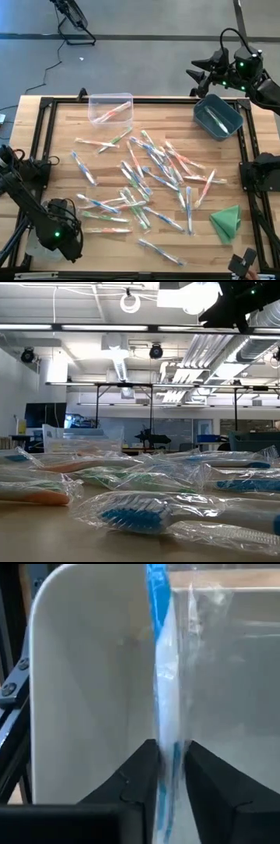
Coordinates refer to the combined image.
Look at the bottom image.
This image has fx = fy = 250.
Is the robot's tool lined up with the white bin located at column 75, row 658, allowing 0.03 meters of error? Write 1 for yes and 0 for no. 0
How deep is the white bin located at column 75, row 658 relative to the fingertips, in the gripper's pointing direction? 3.0 centimeters.
